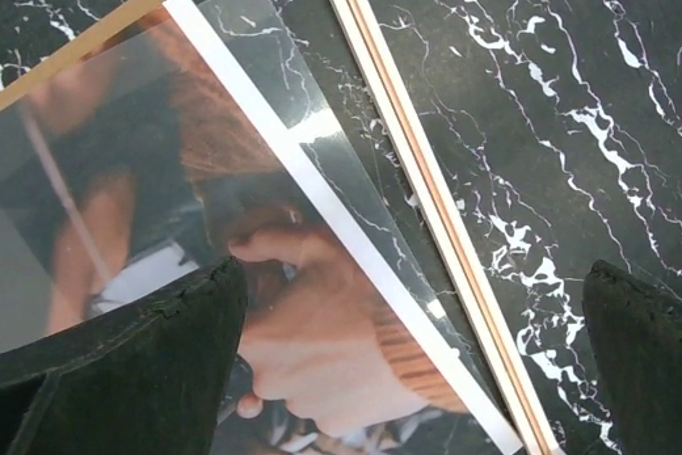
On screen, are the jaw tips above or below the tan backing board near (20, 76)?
below
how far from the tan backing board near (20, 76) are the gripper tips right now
33.0 cm
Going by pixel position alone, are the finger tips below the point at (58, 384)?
no
